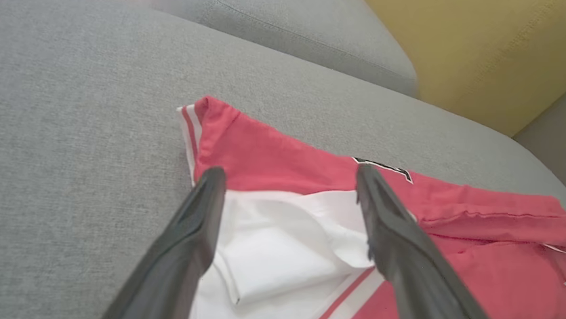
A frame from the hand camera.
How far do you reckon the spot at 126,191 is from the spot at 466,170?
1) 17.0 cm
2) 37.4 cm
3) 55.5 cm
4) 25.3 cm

2) 37.4 cm

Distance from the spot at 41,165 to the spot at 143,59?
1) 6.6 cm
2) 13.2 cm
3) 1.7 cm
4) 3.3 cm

2) 13.2 cm

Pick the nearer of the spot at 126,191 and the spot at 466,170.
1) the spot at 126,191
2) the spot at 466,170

1) the spot at 126,191

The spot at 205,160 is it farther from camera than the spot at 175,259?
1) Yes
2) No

1) Yes

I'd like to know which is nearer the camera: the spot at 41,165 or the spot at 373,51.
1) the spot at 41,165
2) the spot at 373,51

1) the spot at 41,165

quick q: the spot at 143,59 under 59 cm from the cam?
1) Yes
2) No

1) Yes

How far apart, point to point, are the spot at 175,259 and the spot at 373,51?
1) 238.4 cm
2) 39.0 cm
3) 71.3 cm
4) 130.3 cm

3) 71.3 cm

